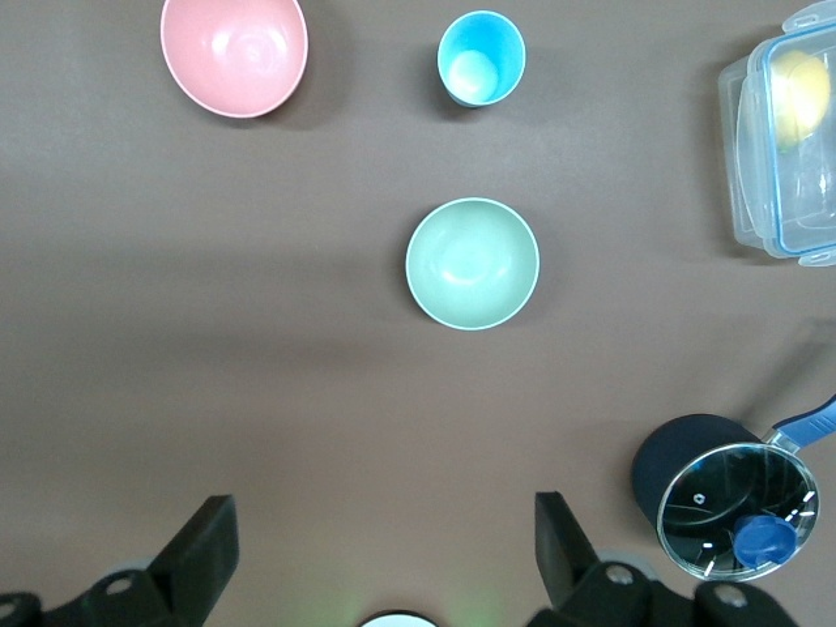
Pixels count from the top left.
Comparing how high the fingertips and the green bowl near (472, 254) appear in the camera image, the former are lower.
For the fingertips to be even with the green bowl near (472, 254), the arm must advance 40.0 centimetres.
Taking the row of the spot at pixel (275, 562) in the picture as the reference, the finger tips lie above it.
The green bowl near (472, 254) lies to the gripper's right.
